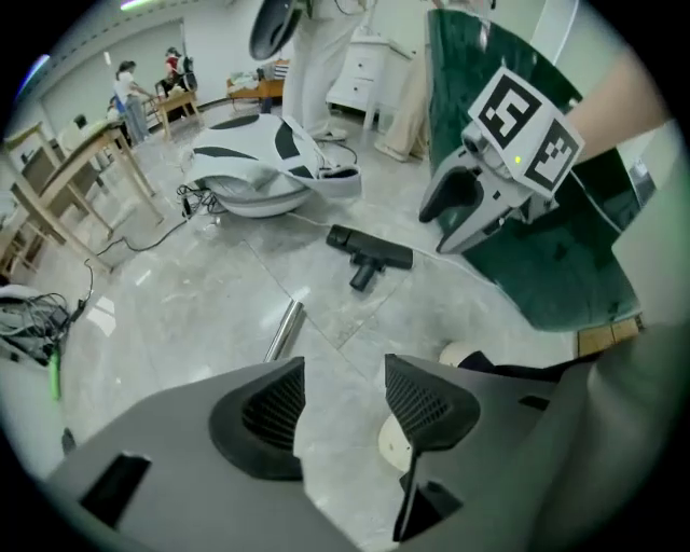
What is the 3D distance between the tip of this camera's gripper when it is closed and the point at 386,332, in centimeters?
28.2

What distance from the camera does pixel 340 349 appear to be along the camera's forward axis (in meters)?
0.335

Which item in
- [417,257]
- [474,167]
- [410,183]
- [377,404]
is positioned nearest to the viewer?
[474,167]

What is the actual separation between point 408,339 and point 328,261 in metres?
0.283

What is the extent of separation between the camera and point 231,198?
31.7 centimetres

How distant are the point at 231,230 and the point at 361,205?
17.75 inches

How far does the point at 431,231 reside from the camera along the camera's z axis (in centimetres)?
55.6

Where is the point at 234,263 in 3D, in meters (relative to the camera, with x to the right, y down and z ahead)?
(-0.295, -0.037, 0.393)

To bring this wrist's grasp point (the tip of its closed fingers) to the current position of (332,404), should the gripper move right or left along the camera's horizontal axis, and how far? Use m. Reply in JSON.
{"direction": "left", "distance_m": 0.030}

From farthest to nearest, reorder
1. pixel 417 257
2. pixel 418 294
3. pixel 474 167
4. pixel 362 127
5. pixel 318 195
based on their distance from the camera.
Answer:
pixel 362 127
pixel 318 195
pixel 417 257
pixel 418 294
pixel 474 167

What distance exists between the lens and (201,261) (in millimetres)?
381

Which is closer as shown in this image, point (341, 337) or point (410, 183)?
point (341, 337)

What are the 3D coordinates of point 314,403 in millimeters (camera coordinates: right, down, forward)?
(-58, 253, 275)

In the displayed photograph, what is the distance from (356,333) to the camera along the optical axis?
1.166 ft

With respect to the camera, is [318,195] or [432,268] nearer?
[432,268]

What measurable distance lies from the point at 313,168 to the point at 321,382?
507mm

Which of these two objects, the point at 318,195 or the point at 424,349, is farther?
the point at 318,195

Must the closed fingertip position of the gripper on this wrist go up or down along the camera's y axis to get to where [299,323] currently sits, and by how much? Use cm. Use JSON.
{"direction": "down", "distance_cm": 5.1}

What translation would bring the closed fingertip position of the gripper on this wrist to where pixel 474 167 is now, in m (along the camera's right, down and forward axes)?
(0.136, -0.174, 0.020)

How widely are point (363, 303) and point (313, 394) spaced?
230 mm

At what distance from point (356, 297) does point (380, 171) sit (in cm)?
68.3

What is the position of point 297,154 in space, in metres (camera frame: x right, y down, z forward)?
(-0.127, -0.334, 0.374)

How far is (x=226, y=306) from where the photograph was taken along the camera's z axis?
33.9 centimetres

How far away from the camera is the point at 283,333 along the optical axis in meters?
0.329

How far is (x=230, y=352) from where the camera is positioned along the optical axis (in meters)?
0.295

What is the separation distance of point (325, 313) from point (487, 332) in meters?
0.500

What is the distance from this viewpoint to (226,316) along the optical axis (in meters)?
0.329
